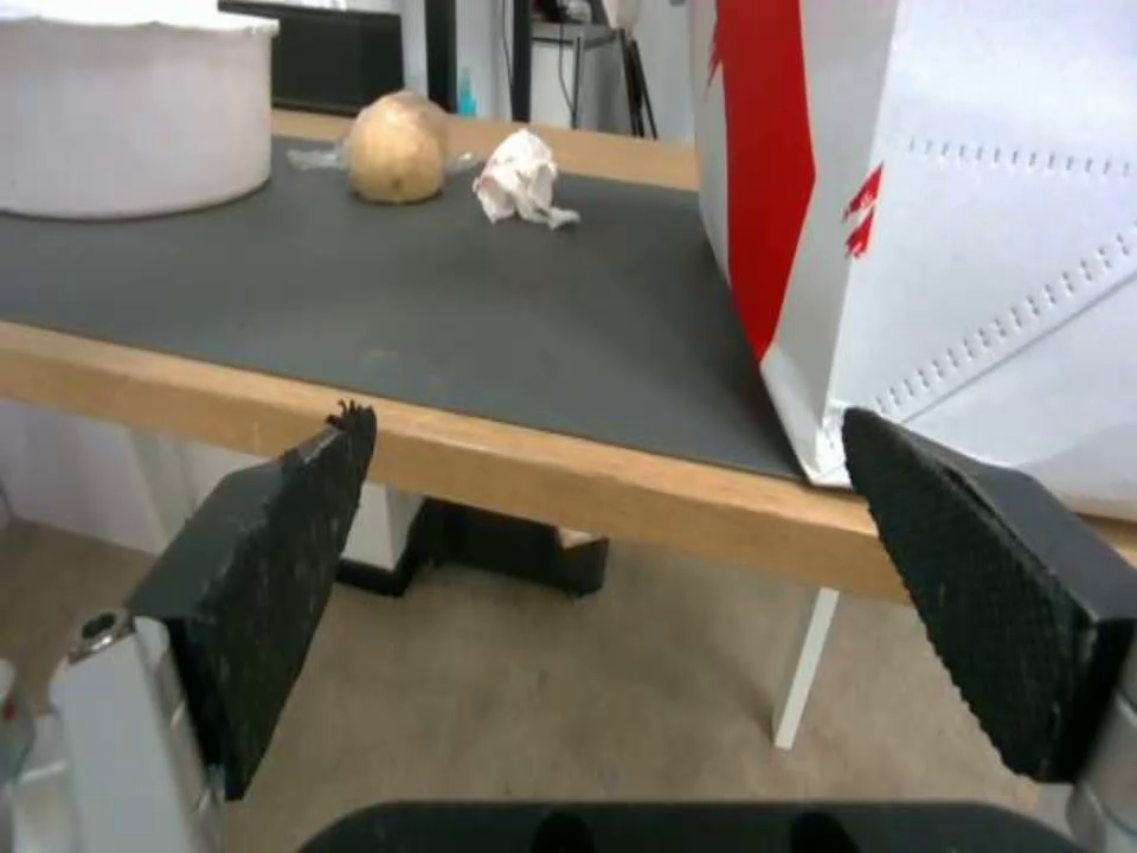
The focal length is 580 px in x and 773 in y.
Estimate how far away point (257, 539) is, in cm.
8.5
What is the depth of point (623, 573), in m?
1.349
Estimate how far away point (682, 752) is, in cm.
106.5
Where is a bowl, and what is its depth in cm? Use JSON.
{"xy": [132, 111], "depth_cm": 37.1}
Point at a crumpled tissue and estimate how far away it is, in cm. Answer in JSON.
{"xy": [518, 179], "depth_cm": 45.8}
